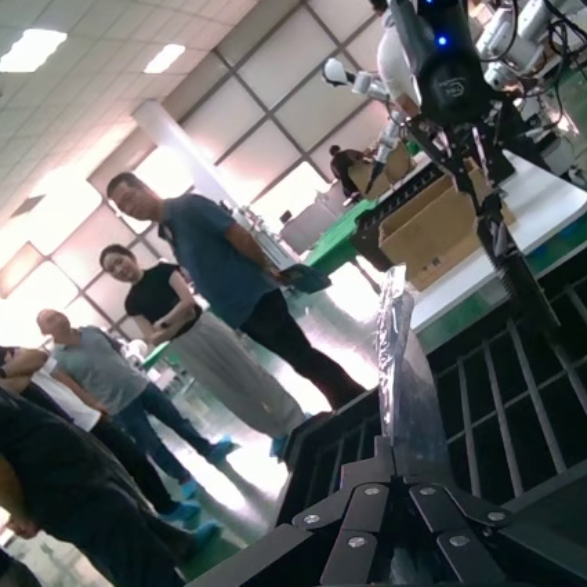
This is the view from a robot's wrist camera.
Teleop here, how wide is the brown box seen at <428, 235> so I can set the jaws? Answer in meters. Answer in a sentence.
Measured across, the brown box seen at <428, 235> comes to 0.230 m.
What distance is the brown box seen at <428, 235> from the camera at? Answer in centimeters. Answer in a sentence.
The depth of the brown box seen at <428, 235> is 130.5 cm.
